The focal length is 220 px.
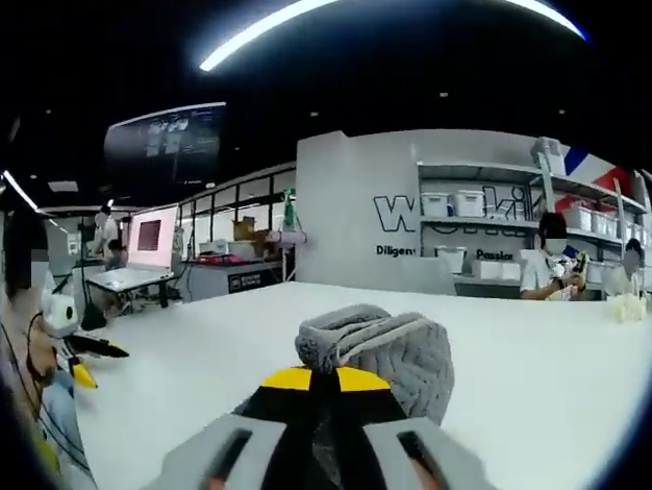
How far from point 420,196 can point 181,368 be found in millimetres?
2416

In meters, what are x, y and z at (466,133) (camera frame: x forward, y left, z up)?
(2.327, -1.948, 1.592)

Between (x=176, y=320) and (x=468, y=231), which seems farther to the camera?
(x=468, y=231)

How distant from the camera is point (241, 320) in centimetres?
60.8

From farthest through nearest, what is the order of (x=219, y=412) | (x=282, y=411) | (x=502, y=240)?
(x=502, y=240), (x=219, y=412), (x=282, y=411)

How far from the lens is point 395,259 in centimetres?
276.2

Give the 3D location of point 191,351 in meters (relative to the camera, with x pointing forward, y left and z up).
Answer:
(0.369, 0.294, -0.227)

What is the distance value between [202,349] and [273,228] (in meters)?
3.892

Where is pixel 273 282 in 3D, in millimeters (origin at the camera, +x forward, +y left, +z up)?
(2852, 705, -492)

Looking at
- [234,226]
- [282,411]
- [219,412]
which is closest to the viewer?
[282,411]

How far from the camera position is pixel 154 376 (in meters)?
0.246

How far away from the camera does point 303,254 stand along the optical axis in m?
3.189

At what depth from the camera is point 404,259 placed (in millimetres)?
1485

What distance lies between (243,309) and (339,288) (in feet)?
1.868

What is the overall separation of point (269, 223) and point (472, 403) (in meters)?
4.285

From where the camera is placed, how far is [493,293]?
1965 mm

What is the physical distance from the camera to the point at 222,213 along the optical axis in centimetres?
485.7

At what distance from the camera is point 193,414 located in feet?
0.627

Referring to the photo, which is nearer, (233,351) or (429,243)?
(233,351)

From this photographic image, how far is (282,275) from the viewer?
290.0 centimetres

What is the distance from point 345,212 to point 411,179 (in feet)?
3.356

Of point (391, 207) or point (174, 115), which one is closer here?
point (174, 115)

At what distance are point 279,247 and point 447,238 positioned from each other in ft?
7.127
